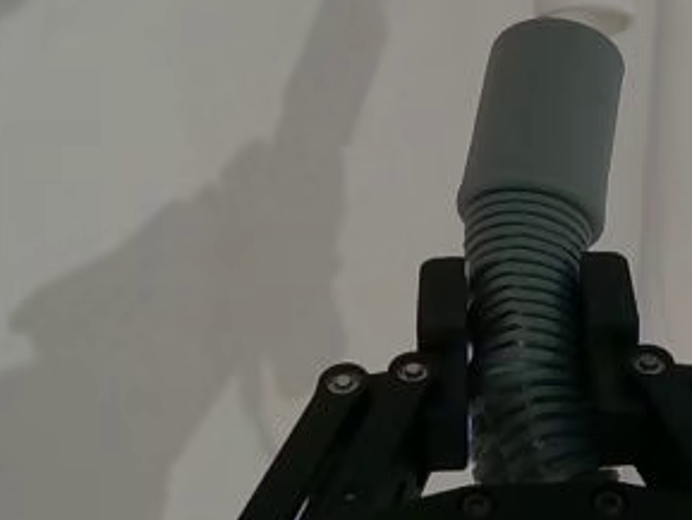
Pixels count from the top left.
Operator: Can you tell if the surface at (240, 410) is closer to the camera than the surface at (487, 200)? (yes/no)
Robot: no
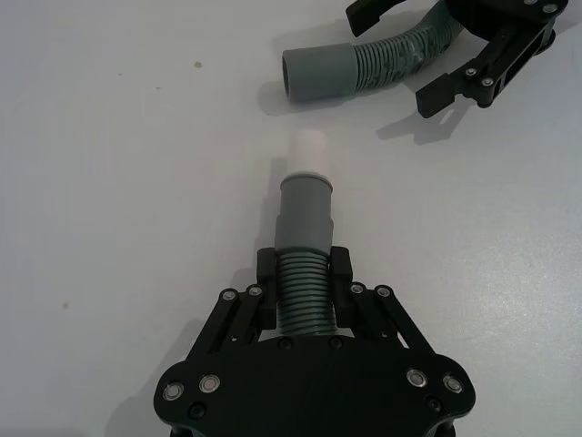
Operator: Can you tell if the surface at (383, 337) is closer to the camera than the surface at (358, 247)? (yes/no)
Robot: yes
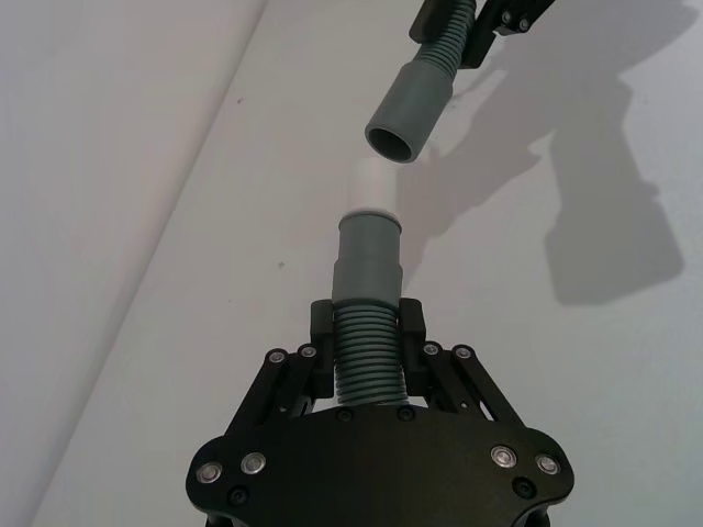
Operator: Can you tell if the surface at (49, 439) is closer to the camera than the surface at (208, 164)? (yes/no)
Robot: yes
